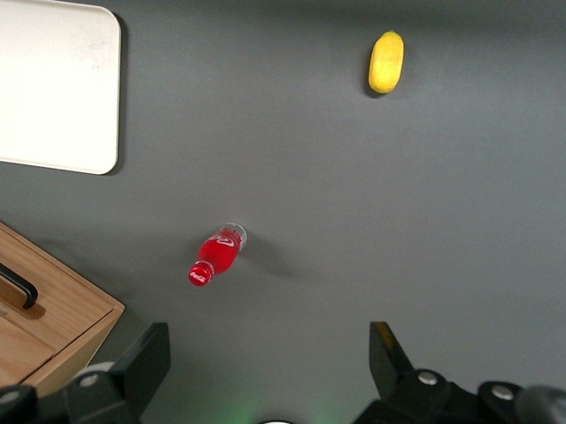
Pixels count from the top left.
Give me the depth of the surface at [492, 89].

543 mm

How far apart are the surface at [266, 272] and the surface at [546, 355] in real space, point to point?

546 mm

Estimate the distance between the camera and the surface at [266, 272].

623 mm

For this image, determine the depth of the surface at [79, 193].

610 mm

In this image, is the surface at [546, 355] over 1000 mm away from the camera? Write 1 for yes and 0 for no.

0

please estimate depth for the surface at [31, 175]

607 mm

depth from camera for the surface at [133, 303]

649 mm

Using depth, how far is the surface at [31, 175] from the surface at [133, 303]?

296 mm

